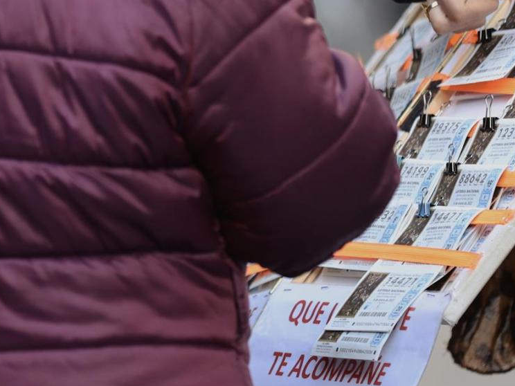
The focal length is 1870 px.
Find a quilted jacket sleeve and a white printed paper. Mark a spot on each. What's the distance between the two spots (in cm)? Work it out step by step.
Quilted jacket sleeve: pixel (274, 92), depth ≈ 156.0 cm
White printed paper: pixel (341, 374), depth ≈ 184.6 cm
Gap in the image plane ≈ 28.6 cm
Depth gap = 184.6 - 156.0 = 28.6 cm
Straight-line distance = √(gap in the image plane² + depth gap²) = √(28.6² + 28.6²) = 40.4 cm
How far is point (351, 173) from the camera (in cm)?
161.3
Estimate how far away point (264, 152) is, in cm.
156.6
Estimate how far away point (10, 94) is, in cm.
153.1
